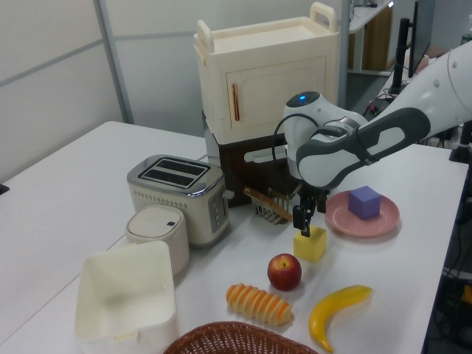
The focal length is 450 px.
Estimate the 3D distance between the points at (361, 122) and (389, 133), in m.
0.16
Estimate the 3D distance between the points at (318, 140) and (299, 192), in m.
0.22
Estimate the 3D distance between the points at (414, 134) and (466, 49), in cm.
13.8
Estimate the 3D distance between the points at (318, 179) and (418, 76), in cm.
23.9
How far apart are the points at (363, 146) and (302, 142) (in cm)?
18.7
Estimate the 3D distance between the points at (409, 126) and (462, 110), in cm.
7.5
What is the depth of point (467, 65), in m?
0.63
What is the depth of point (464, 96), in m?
0.64
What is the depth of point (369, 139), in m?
0.73
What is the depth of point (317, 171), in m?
0.80
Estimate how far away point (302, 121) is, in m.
0.88
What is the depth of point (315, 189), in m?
0.99
